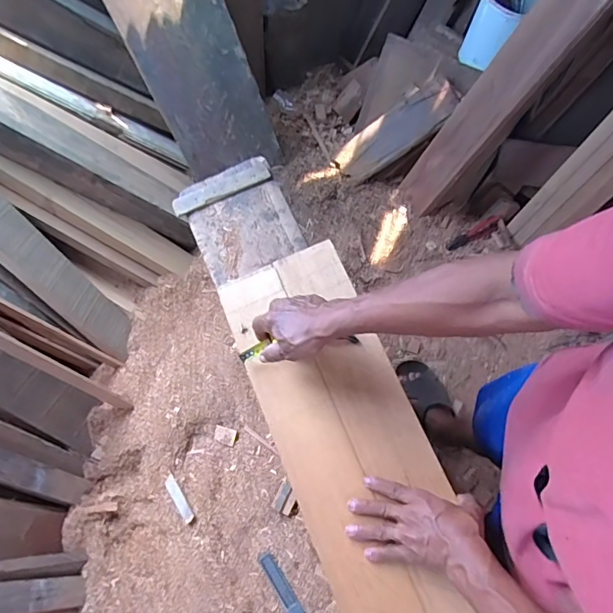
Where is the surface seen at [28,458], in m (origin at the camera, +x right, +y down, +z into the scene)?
(-0.548, 0.299, 0.908)

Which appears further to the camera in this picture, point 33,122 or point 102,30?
point 102,30

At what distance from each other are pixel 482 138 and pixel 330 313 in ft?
3.088

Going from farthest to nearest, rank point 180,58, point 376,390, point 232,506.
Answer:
point 180,58, point 232,506, point 376,390

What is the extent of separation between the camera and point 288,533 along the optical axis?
34.36 inches

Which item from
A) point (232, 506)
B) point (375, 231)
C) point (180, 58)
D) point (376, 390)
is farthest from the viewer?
point (375, 231)

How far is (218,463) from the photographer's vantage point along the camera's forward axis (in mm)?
997

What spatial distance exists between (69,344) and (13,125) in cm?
48.3

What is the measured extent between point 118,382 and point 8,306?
0.291m

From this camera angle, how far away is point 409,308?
48.4 cm

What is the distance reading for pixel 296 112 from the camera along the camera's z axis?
1.662m

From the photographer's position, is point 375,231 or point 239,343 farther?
point 375,231

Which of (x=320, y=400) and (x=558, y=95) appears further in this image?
(x=558, y=95)

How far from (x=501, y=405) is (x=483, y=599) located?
1.192ft

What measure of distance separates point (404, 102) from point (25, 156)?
1.027 metres

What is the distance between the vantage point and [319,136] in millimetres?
1634

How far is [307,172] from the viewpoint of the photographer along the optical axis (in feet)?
5.059

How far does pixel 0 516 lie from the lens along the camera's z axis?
825 millimetres

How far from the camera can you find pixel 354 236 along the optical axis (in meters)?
1.472

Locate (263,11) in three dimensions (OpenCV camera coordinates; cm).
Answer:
(-14.9, -102.4, 162.2)

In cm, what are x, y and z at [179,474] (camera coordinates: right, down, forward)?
(-26.9, 35.6, 98.0)

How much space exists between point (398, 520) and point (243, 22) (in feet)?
5.463

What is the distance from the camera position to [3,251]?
94.9 cm
